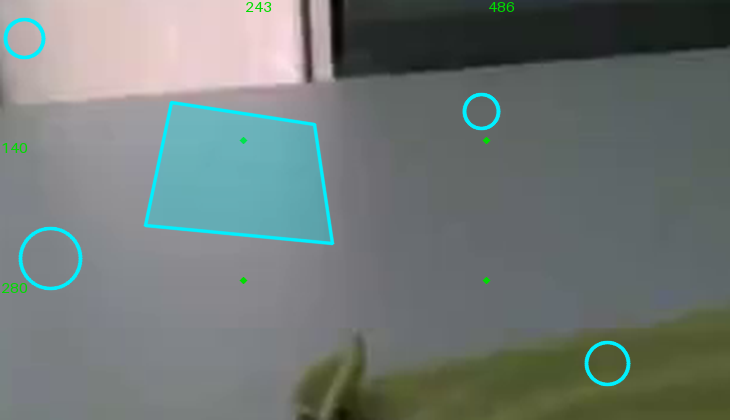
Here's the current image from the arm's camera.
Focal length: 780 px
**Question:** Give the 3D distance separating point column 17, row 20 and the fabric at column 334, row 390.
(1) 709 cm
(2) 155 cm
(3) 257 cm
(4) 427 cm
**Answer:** 2

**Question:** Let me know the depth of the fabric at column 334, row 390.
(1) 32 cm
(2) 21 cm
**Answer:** 2

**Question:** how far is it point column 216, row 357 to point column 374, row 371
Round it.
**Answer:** 5 cm

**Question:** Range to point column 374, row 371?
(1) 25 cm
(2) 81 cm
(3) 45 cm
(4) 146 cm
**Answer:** 1

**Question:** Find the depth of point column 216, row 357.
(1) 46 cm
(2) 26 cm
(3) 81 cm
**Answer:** 2

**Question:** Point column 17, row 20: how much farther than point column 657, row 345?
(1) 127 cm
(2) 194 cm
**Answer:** 1

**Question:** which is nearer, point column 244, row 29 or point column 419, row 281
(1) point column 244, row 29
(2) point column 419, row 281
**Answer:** 2

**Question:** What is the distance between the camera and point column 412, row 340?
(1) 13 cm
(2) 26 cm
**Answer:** 2

